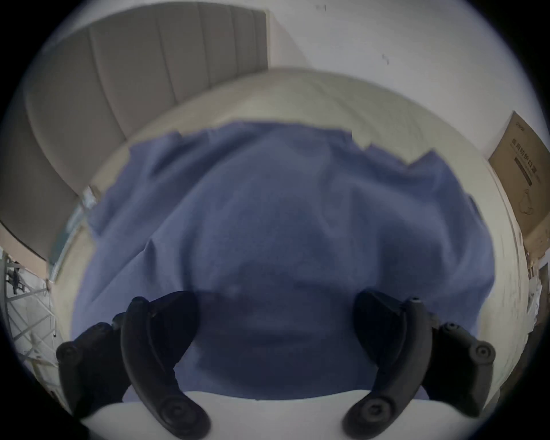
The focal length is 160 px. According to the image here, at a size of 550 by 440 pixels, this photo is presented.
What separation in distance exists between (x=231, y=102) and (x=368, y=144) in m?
0.229

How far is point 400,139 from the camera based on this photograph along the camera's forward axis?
174mm

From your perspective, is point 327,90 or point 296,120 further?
point 327,90

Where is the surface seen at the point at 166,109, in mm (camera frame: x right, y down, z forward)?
(-251, -256, 262)

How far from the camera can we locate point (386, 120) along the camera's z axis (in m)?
0.204

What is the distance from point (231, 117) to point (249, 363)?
0.863 feet

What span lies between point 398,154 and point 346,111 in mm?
114

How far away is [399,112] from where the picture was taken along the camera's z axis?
24.1cm

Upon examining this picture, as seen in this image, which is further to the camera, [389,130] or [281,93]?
[281,93]

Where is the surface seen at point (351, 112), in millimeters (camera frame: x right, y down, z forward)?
(123, -175, 206)

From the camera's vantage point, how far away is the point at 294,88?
0.867 feet

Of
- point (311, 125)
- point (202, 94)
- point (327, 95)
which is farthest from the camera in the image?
point (202, 94)

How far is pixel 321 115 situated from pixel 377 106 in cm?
18.1

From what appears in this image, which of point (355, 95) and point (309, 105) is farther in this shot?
point (355, 95)

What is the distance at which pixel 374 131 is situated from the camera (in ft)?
0.581

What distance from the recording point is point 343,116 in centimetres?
19.5

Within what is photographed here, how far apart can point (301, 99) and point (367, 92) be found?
0.244m

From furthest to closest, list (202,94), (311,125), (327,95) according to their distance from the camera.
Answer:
1. (202,94)
2. (327,95)
3. (311,125)

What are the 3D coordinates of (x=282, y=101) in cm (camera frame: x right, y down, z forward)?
(1.2, -19.4, 22.0)

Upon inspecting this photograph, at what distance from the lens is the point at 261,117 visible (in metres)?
0.188

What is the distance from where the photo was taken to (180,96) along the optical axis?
298mm

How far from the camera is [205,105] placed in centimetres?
23.4

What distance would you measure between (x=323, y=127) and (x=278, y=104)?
0.098 metres
